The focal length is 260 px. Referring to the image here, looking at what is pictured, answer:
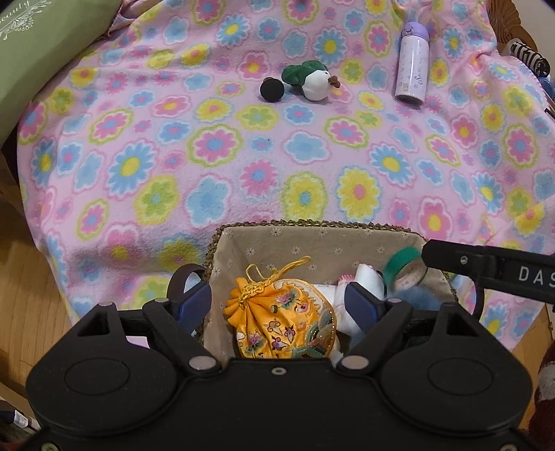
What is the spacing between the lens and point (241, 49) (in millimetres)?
392

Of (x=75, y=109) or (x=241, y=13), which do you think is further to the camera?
(x=241, y=13)

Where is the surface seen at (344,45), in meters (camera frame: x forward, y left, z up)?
(0.397, -0.124, 0.347)

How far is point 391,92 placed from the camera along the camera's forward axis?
44.6 cm

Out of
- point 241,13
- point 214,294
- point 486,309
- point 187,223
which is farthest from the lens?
point 241,13

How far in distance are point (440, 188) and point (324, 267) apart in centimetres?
20.2

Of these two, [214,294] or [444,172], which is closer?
[214,294]

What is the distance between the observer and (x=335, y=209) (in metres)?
0.270

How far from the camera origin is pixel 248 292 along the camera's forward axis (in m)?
0.213

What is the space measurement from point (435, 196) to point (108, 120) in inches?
18.63

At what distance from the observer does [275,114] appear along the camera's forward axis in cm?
35.4

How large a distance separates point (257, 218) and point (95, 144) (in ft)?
0.827

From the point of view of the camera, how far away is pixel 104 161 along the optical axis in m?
0.265

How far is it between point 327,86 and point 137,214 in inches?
12.78

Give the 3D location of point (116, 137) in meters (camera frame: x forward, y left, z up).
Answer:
(0.282, 0.220, 0.120)

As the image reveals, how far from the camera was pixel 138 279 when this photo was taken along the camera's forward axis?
9.95 inches

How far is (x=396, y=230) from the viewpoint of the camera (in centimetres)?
26.2

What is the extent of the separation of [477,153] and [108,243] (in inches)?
21.99

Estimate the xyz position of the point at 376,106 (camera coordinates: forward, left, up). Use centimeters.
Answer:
(41.1, -17.6, 21.8)

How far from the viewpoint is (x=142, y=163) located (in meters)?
0.269

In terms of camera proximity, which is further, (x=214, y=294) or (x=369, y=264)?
(x=369, y=264)

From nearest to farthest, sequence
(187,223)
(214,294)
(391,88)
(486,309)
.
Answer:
(214,294) < (187,223) < (486,309) < (391,88)

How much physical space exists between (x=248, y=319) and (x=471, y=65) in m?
0.587
